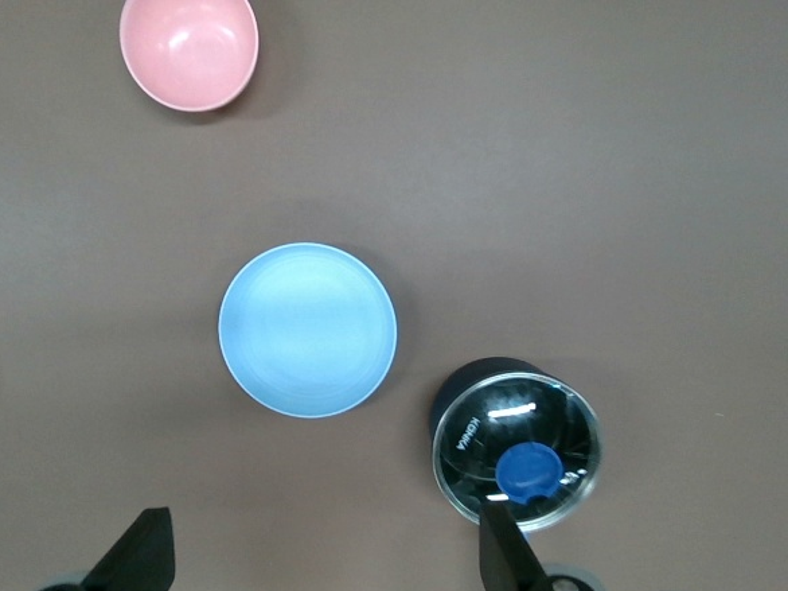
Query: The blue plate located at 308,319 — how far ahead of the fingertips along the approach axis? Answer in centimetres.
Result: 44.4 centimetres
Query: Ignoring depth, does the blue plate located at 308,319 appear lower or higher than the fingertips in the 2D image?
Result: higher
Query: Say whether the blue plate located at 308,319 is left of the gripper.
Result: yes
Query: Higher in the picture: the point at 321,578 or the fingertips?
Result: the fingertips
